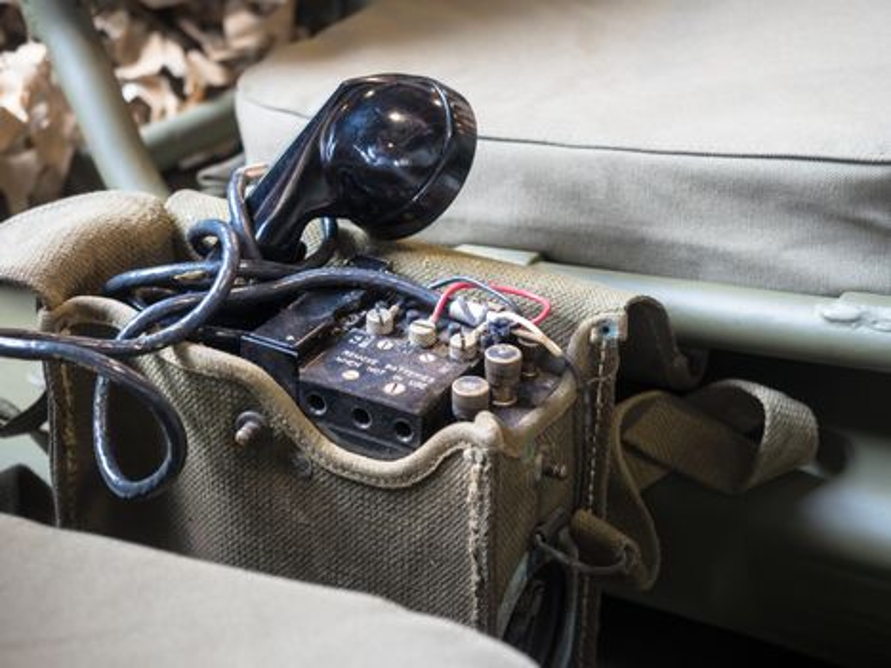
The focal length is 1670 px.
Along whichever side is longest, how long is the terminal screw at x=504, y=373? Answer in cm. 2.3cm
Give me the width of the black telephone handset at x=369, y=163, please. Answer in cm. 6.5cm
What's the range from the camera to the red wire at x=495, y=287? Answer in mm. 685mm
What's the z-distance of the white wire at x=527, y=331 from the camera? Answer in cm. 63.7cm
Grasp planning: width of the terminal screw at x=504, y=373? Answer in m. 0.012m
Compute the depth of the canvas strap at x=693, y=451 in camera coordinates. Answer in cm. 76.1cm
